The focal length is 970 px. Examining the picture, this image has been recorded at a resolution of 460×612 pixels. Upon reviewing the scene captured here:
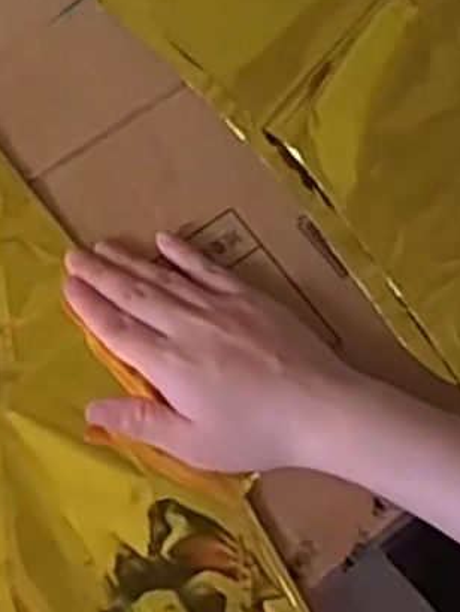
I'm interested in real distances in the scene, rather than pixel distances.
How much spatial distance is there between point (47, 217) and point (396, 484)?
21.6 cm

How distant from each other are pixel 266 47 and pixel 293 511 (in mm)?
248

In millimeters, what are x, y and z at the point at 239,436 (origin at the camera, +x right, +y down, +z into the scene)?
(4, 58, 441)

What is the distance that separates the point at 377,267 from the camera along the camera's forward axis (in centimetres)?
50.3

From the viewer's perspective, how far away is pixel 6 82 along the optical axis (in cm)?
52.1

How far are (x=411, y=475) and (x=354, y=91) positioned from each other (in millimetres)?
207

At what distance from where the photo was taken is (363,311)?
0.499 m

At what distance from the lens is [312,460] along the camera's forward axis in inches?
17.45

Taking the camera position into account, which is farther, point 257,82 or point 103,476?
point 257,82

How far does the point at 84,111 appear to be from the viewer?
20.31 inches

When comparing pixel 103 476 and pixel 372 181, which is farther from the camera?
pixel 372 181

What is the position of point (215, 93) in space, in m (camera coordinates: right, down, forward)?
(-0.008, -0.117, 0.526)

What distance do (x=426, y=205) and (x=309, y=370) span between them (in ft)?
0.400

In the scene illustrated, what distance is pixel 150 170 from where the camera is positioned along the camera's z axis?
508 mm

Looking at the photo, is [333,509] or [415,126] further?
[415,126]

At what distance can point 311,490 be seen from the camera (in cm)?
47.2

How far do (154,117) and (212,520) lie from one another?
21.1 cm

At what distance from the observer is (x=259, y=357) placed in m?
0.447

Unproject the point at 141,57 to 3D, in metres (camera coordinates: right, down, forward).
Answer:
(-0.049, -0.138, 0.528)

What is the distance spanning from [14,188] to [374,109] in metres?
0.197

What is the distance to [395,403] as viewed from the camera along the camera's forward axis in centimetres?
45.1
